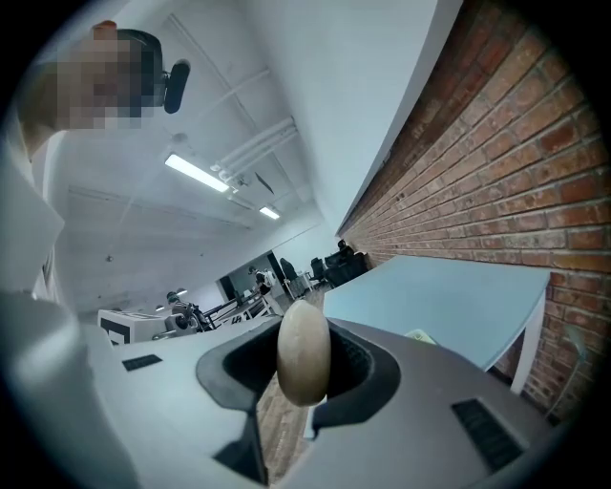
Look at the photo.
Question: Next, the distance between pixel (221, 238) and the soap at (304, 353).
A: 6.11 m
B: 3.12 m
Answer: A

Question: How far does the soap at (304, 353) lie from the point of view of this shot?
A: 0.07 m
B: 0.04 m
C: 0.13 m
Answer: A

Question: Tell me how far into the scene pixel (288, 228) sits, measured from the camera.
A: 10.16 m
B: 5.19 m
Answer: B

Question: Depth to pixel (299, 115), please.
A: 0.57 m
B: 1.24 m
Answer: B

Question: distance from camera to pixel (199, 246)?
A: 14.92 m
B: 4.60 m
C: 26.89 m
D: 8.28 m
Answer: B

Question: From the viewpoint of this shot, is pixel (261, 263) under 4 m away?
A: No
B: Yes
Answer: A

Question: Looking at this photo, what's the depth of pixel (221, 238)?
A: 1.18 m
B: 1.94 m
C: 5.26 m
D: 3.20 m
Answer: C

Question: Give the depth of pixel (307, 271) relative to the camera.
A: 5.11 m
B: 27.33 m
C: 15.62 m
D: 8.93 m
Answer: A

